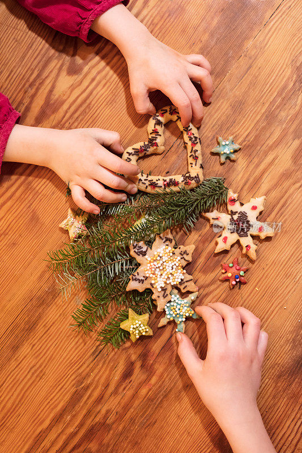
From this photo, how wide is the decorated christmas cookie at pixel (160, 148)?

The estimated width of the decorated christmas cookie at pixel (160, 148) is 89 mm.

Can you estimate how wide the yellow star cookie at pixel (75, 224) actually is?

To fit around the yellow star cookie at pixel (75, 224), the fingers should spread 33 mm.

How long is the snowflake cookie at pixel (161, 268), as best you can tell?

The estimated length of the snowflake cookie at pixel (161, 268) is 88 mm.

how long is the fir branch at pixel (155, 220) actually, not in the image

Judging from the image, the fir branch at pixel (155, 220) is about 205 mm long.

